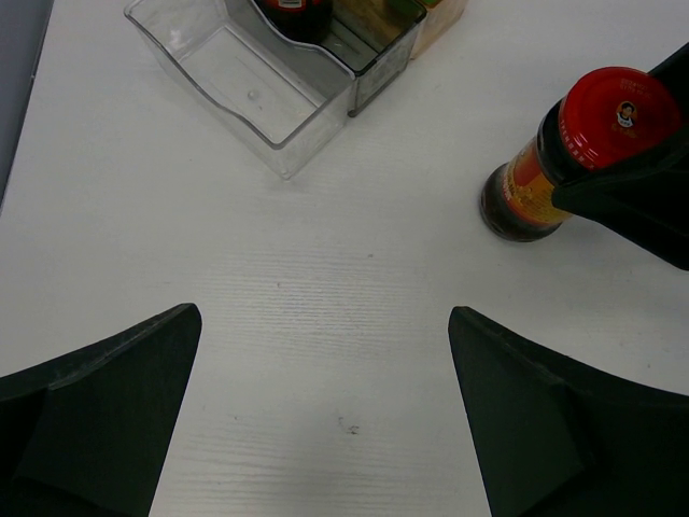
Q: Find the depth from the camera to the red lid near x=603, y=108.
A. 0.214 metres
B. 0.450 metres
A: A.
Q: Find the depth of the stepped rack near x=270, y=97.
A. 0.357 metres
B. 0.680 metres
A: A.
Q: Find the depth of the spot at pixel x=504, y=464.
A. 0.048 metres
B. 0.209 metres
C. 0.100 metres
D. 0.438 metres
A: C.
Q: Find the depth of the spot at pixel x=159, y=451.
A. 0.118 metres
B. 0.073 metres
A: A.
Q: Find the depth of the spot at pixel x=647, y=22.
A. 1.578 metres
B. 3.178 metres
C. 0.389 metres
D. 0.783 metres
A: C.
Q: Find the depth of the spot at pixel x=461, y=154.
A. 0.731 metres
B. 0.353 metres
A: B.
